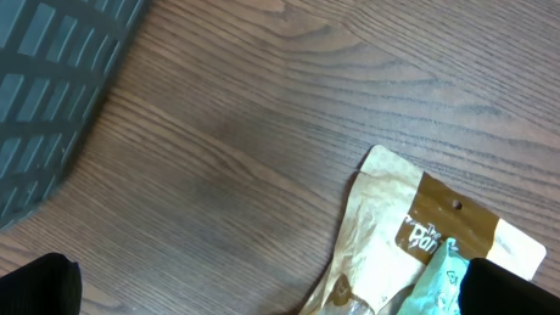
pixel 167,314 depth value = 33.6 centimeters
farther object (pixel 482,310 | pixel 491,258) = Pixel 491,258
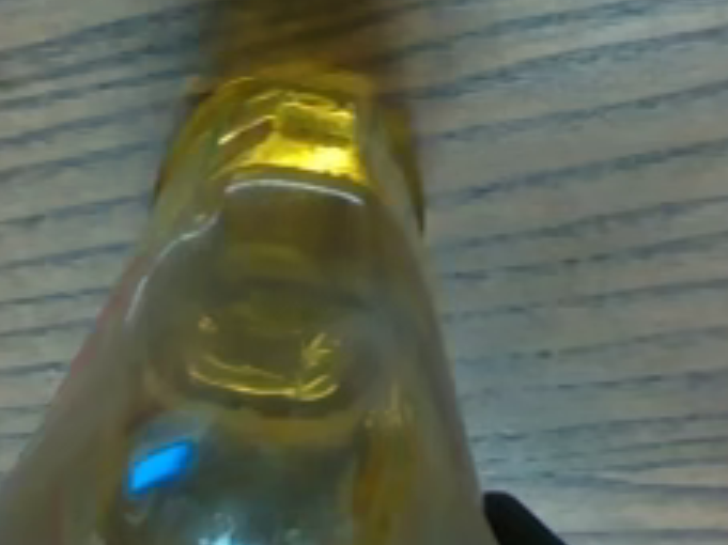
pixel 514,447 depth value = 20.3 centimeters
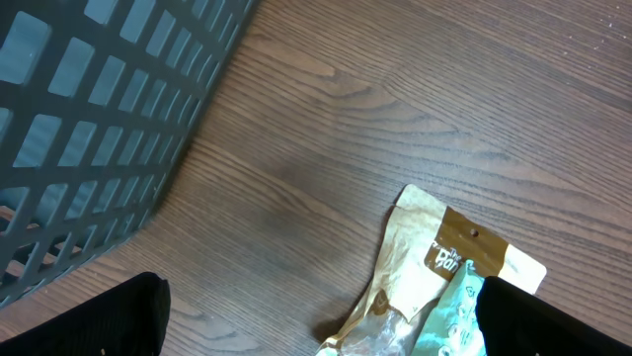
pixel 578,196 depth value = 30.2 centimeters
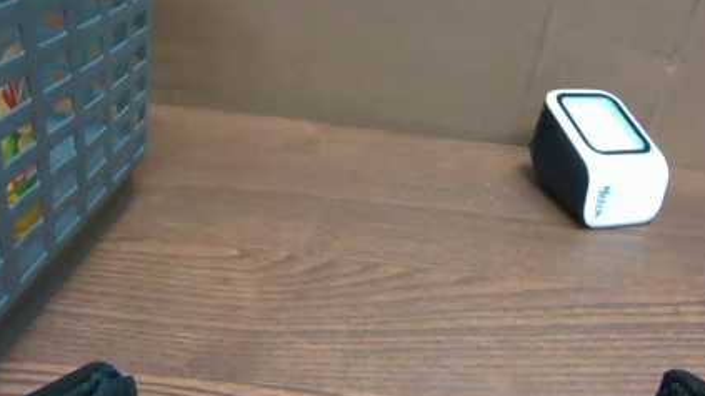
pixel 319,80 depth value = 61.5 centimeters
